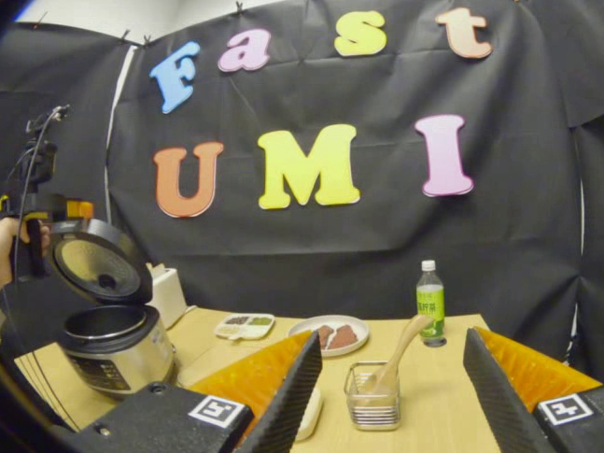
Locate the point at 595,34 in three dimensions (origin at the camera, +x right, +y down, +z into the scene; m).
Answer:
(0.778, -0.664, 0.360)

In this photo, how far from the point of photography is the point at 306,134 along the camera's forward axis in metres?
1.036

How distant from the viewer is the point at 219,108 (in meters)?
1.089

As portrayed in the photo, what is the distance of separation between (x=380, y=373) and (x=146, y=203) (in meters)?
1.122

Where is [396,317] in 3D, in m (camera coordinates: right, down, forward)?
(0.319, 0.371, 0.994)

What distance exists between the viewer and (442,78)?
85.4 cm

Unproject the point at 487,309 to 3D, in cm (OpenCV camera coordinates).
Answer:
(61.1, 33.6, 85.0)

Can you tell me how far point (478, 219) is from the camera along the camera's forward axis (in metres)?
0.857

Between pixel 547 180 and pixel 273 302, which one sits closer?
pixel 547 180

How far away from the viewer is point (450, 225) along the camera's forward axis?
901mm

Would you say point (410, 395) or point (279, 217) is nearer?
point (410, 395)

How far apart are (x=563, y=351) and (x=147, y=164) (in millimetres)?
1868

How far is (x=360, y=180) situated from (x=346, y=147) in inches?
5.64

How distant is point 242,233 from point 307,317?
413mm

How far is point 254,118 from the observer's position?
1071mm

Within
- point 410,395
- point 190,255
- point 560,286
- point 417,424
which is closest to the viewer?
point 417,424

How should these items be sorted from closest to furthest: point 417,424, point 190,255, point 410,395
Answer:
point 417,424 < point 410,395 < point 190,255

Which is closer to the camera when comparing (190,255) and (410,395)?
(410,395)

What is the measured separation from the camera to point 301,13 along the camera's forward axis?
963 millimetres

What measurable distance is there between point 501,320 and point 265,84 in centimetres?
130.5

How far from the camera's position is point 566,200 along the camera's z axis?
699 millimetres

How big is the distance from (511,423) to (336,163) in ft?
3.309

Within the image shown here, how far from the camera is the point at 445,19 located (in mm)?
804
